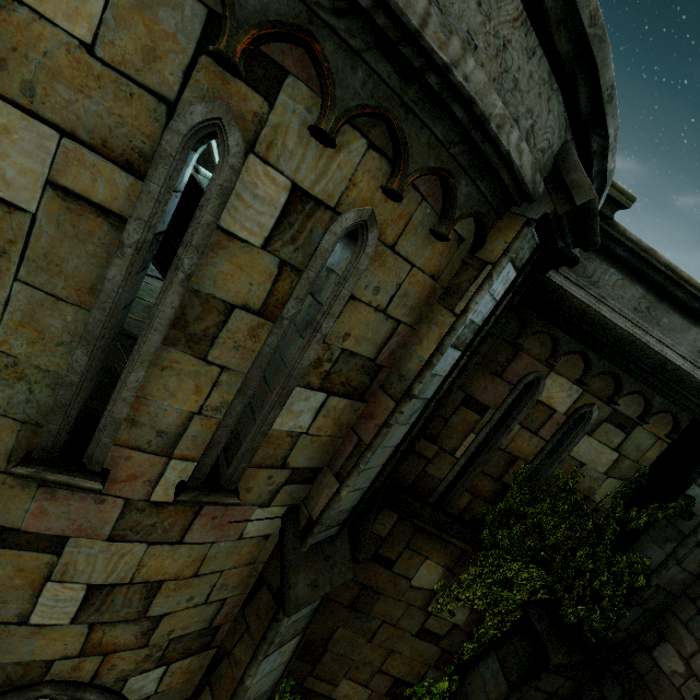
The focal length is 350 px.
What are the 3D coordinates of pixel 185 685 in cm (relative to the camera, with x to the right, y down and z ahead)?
(-193, 392, 410)

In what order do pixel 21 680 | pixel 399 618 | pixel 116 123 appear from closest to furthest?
pixel 116 123, pixel 21 680, pixel 399 618

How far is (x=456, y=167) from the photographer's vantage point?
2.47 metres

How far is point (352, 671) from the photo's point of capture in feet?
19.4

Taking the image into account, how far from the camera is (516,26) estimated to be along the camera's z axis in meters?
1.99

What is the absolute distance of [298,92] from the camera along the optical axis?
1.95m

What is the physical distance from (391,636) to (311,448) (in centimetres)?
464

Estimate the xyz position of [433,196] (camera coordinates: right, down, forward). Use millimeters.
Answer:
(621, -1140, 2596)

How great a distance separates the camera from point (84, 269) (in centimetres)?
203

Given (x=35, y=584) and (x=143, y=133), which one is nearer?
(x=143, y=133)

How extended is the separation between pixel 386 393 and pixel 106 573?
280cm

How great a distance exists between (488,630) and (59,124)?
26.6 ft

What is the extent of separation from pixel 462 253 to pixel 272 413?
2.13 m

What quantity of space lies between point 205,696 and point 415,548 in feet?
10.6

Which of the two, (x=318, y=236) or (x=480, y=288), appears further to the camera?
(x=480, y=288)

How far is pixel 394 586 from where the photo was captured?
18.5ft

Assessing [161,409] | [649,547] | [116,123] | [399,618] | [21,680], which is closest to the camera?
[116,123]

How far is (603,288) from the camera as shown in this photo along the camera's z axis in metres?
4.48

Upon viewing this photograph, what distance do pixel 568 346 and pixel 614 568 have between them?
129 inches

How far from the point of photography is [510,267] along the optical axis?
312cm

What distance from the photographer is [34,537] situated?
2574mm

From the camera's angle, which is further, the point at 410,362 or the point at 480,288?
the point at 410,362

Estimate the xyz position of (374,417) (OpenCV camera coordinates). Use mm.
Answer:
(239, 652, 3395)
